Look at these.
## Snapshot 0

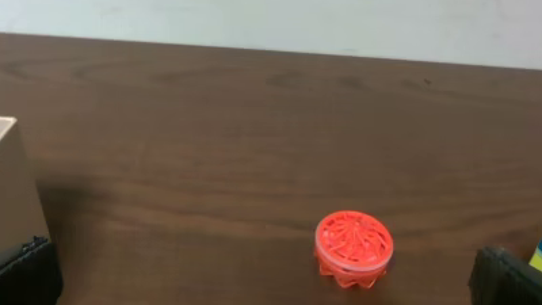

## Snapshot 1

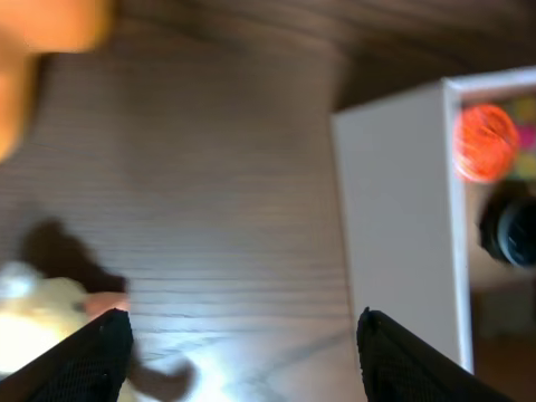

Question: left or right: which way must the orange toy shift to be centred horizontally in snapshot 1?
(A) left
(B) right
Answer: A

